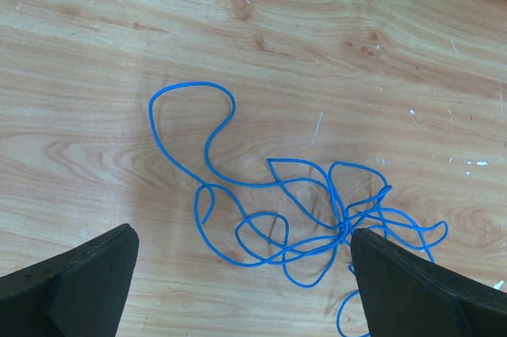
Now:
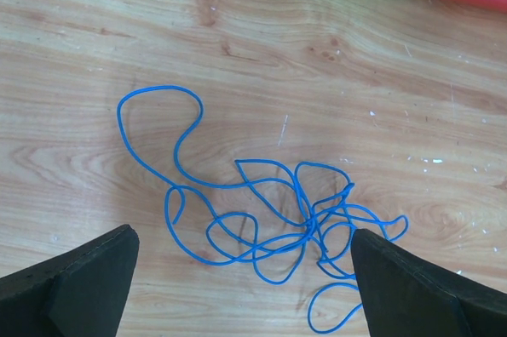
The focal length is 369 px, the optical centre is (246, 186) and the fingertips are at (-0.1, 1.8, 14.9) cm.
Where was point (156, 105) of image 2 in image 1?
[187, 102]
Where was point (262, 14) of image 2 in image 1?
[298, 6]
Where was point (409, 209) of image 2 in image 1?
[449, 214]
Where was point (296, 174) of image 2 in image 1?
[329, 174]
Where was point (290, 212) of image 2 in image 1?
[322, 213]
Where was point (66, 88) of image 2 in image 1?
[99, 83]
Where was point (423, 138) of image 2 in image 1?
[466, 138]
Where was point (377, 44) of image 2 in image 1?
[419, 38]
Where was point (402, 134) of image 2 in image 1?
[444, 133]
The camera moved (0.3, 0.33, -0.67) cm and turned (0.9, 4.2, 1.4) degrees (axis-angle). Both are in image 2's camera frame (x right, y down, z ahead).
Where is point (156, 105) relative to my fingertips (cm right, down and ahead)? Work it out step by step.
Same point in image 1: (187, 102)
Lens distortion: small
Without the rotation = (187, 102) rotated by (-0.9, -4.2, -1.4) degrees = (157, 109)
Shift in y = 109 - 105 = 4 px, too small to triangulate
Estimated depth ~ 23.5 cm
Right of the camera = (x - centre x) * depth / focal length = (156 - 246) * 23.5 / 369 = -5.7 cm
Down from the camera = (y - centre y) * depth / focal length = (105 - 186) * 23.5 / 369 = -5.2 cm
From the fingertips = (right, down, depth) - fingertips = (-5.7, -5.2, 23.5) - (-0.1, 1.8, 14.9) = (-5.6, -7.0, 8.6) cm
Between the fingers? no
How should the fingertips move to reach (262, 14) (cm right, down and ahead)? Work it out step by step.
Same point in image 1: (298, 6)
Lens distortion: small
Without the rotation = (298, 6) rotated by (-0.9, -4.2, -1.4) degrees = (266, 14)
Shift in x = 266 - 262 = 4 px, too small to triangulate
Estimated depth ~ 24.5 cm
Right of the camera ~ 1.0 cm
Down from the camera ~ -11.6 cm
From the fingertips = (right, down, depth) - fingertips = (1.0, -11.6, 24.5) - (-0.1, 1.8, 14.9) = (1.1, -13.4, 9.6) cm
Between the fingers? no
